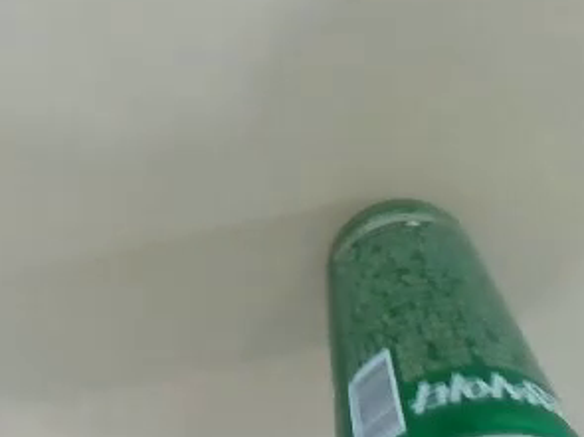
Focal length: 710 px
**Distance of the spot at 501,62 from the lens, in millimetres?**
217 millimetres

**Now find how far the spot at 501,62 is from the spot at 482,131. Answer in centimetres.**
2.4 centimetres

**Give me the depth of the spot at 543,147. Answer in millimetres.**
226 millimetres

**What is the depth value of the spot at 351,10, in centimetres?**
21.3 centimetres

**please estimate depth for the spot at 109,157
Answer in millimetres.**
231 millimetres

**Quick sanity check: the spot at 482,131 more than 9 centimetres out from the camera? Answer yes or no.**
yes

